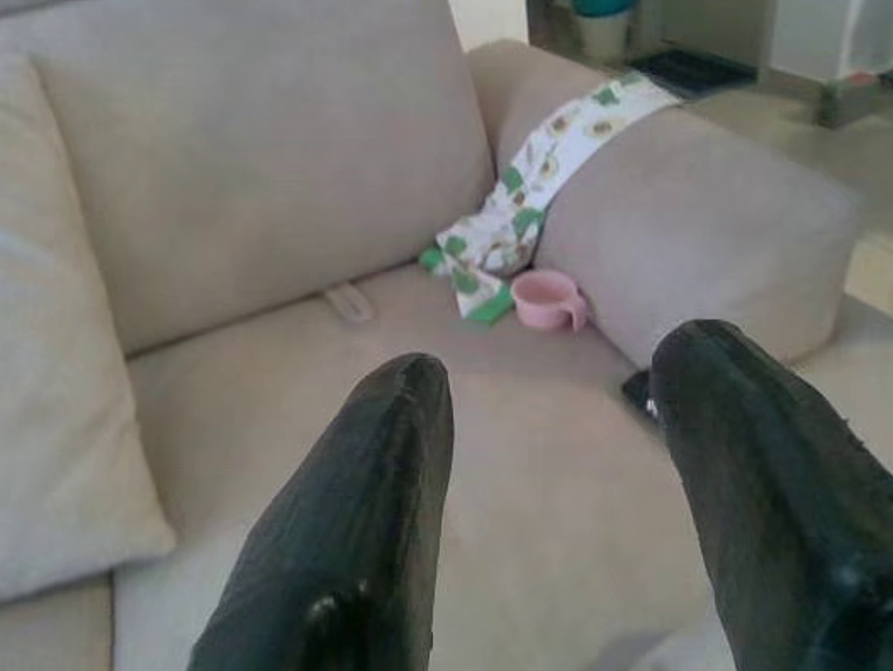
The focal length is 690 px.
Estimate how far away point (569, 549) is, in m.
0.594
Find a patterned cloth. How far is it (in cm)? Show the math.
Location: (532, 197)
Edge pixels: (456, 293), (648, 77)
Span in the image = sqrt((648 - 456)^2 + (293 - 77)^2) = 289 px
True span: about 38.6 cm
Distance = focal length * true span / span in the image = 690 * 38.6 / 289 = 92.2 cm
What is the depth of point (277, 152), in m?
0.863
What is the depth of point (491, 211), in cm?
92.2
